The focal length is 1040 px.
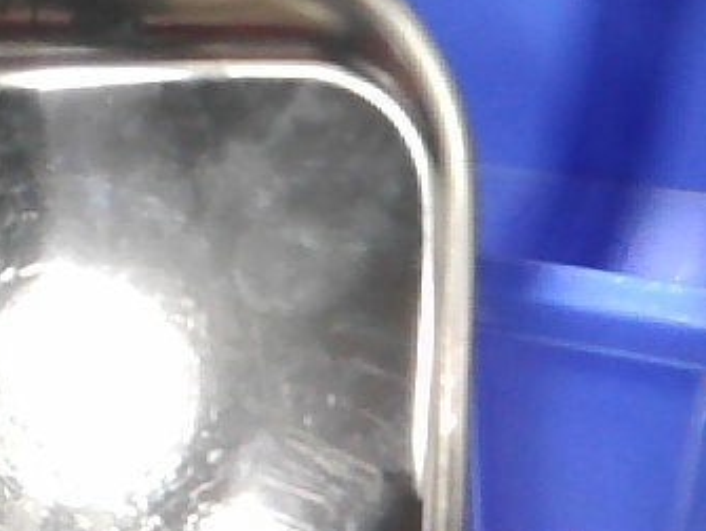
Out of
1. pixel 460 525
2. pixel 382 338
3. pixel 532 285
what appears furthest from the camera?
pixel 532 285

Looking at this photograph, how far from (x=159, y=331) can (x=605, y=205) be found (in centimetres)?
47.6

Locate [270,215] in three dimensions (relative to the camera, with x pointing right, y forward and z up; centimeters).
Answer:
(-1.2, 16.0, 0.7)

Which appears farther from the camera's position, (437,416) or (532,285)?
(532,285)

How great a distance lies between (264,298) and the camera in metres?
0.16

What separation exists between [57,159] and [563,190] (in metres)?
0.48

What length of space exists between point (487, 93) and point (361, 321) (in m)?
0.49

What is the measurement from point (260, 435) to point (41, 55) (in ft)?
0.24

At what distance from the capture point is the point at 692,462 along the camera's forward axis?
28.4 centimetres

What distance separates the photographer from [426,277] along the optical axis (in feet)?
0.50

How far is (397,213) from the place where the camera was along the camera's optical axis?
0.510 feet

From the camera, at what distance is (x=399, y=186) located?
15.6cm

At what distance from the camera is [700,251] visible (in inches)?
22.42

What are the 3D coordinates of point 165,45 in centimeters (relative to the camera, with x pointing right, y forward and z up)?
(-2.9, 17.0, 3.5)

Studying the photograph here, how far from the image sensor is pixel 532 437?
0.30 m

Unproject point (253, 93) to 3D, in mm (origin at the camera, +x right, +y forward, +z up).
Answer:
(-15, 165, 27)

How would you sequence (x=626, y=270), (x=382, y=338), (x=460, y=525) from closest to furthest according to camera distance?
(x=460, y=525) < (x=382, y=338) < (x=626, y=270)

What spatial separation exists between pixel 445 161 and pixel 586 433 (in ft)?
0.55

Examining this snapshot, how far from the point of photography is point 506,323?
0.858 feet

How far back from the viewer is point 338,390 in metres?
0.15

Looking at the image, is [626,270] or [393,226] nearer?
[393,226]

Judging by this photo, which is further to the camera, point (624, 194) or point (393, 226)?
point (624, 194)
